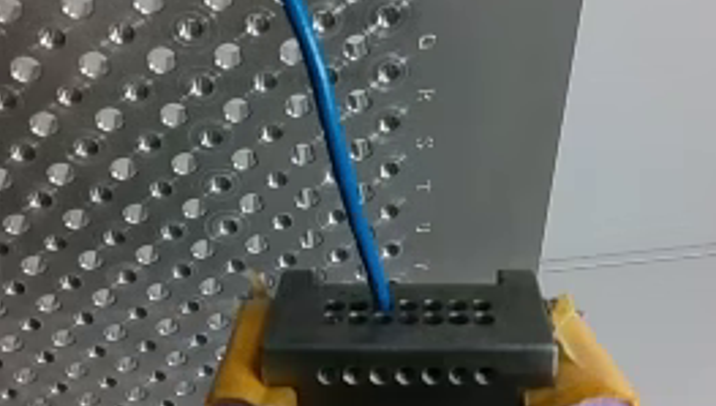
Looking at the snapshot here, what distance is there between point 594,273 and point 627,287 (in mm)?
54

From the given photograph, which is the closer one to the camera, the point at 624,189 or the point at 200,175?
the point at 200,175

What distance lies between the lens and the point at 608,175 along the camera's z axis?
1.182 metres

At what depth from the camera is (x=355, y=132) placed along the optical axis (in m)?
0.278

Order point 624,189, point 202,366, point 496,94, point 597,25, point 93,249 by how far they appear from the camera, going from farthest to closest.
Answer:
point 624,189 > point 597,25 > point 202,366 > point 93,249 > point 496,94

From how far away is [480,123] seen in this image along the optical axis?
0.281m

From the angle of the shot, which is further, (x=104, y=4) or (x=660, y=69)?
(x=660, y=69)

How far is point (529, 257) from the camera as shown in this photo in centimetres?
32.6

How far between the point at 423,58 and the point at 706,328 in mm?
1058

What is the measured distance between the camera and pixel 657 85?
1.083m

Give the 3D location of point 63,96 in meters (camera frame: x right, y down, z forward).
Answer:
(-0.091, -0.033, 0.260)

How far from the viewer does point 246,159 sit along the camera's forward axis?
0.282m

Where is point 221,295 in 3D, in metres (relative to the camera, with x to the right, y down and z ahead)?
(-0.053, 0.036, 0.322)

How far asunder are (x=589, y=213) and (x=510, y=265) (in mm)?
949

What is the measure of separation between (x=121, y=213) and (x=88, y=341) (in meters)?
0.069

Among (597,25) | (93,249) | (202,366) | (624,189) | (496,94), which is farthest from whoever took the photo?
(624,189)

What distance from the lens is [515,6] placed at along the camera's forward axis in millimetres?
253

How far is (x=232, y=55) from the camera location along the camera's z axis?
0.837 ft

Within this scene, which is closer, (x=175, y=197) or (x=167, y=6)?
(x=167, y=6)

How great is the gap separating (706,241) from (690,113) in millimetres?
267

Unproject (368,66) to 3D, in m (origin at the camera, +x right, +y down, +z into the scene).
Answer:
(0.004, -0.043, 0.262)

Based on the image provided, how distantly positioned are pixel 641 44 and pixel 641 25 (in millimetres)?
28

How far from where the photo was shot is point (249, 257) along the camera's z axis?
0.310m
